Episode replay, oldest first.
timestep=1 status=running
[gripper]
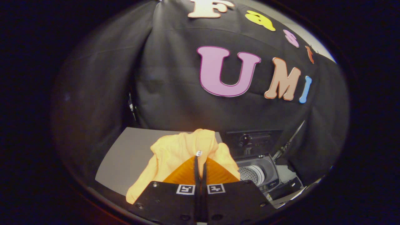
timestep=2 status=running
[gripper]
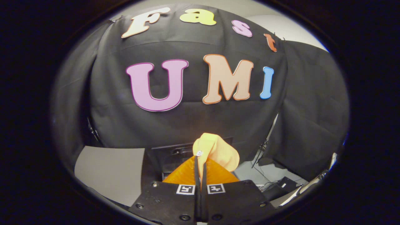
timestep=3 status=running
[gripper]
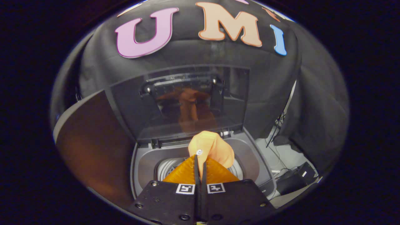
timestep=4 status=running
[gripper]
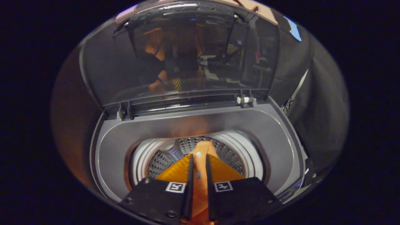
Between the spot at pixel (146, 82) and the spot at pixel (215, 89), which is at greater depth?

I think the spot at pixel (215, 89).

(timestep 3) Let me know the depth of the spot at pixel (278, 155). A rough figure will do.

It's roughly 1023 millimeters from the lens.

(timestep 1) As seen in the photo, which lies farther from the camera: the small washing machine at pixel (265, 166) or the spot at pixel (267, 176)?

The small washing machine at pixel (265, 166), it's more distant.

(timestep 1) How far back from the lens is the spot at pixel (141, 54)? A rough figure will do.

371 millimeters or so.

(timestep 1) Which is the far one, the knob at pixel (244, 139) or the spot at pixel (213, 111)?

The spot at pixel (213, 111), I'd say.

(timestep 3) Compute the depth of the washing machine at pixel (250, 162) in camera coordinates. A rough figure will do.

Roughly 268 millimeters.

